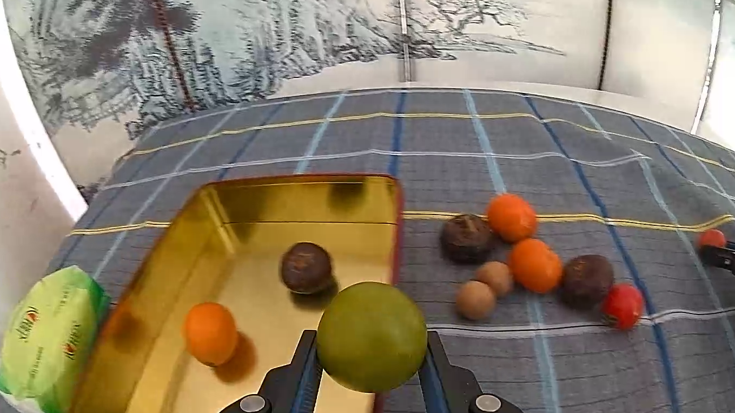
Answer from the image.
Can you estimate how wide the dark brown fruit at (306, 267) actually is?
Answer: Maybe 3.7cm.
Please compute the straight-line distance between the green round fruit at (372, 335) and the red tomato at (622, 305).
Answer: It comes to 18.0cm.
I want to know how far the dark brown fruit at (306, 267) is from the gold tin tray at (168, 375).
Answer: Best guess: 12.8cm.
Estimate depth: the gold tin tray at (168, 375).
Answer: Approximately 19.1cm.
Need to know the nearer one: the dark brown fruit at (306, 267) or the green round fruit at (372, 335).
Answer: The green round fruit is closer to the camera.
